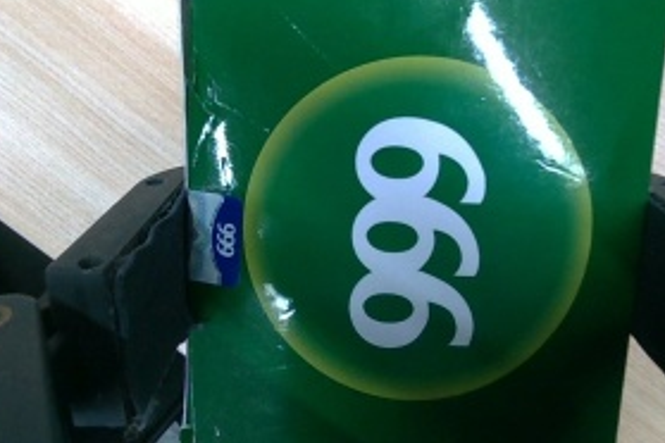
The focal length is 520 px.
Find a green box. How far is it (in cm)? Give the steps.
Position in the image: (423, 84)
Edge pixels: (222, 195), (647, 195)
Size in pixels = 647 − 222 = 425 px
Physical size ≈ 6.7 cm
Depth = focal length × physical size / size in pixels = 520 × 6.7 / 425 = 8.2 cm
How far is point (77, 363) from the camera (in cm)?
6.5
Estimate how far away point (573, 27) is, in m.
0.077
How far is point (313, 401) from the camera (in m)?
0.087
